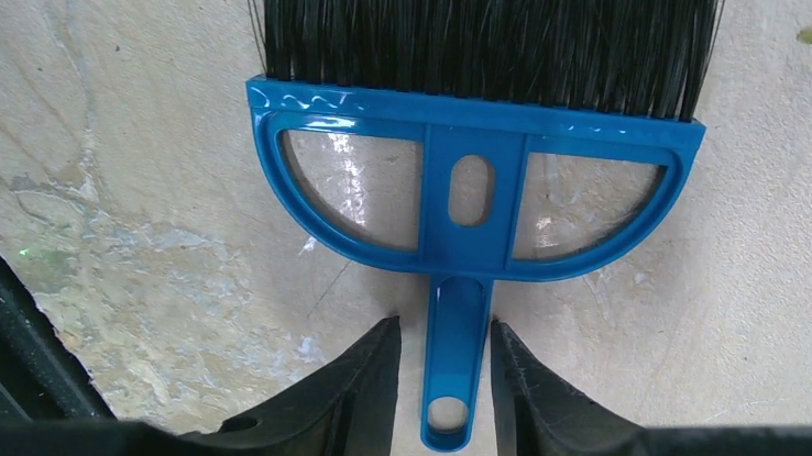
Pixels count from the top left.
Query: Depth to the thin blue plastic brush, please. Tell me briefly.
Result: 0.113 m.
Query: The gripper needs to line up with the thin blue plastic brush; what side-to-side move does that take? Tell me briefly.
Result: Around 0.007 m right.
